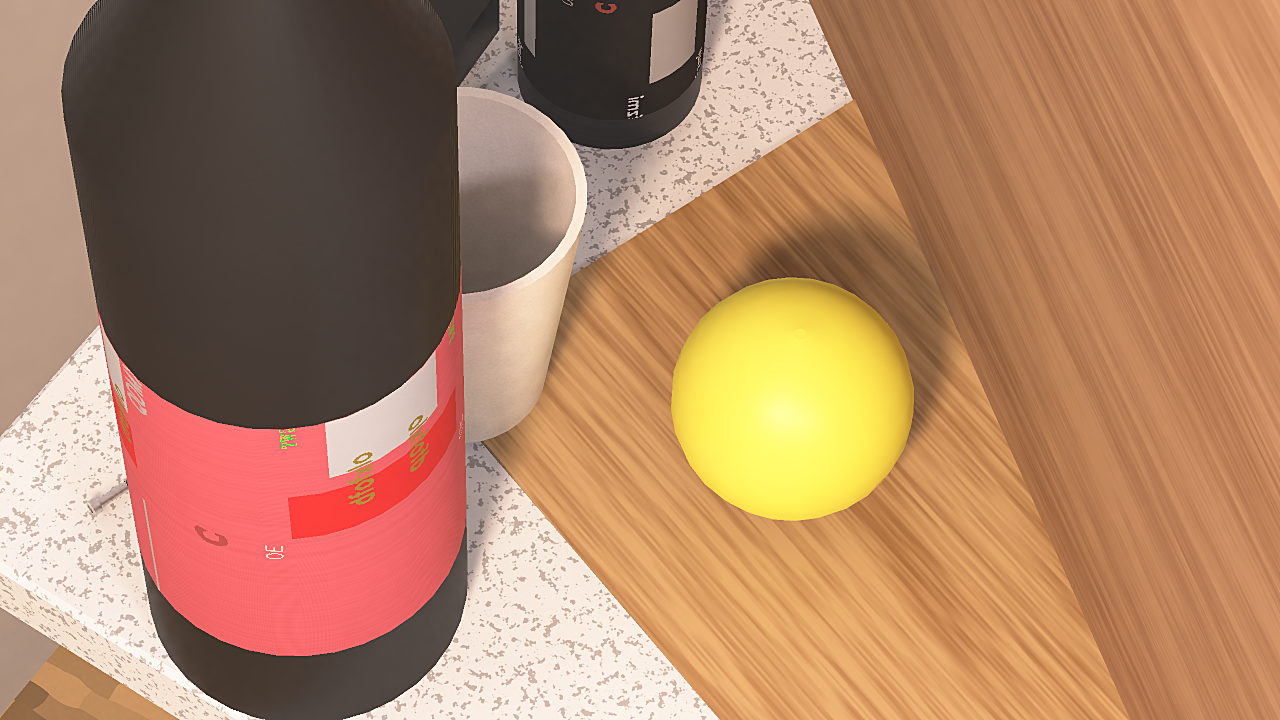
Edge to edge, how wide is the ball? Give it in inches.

2.6 in

